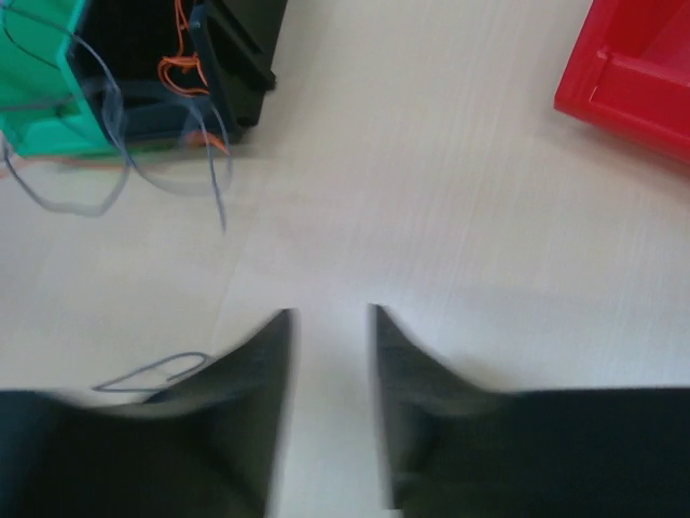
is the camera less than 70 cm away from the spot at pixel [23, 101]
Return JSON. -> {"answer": true}
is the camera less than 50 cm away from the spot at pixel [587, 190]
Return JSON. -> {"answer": true}
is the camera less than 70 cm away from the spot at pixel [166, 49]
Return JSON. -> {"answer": true}
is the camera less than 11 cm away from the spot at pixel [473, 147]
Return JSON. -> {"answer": false}
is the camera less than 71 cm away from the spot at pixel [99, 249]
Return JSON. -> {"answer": true}
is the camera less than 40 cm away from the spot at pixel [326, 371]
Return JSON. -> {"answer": true}
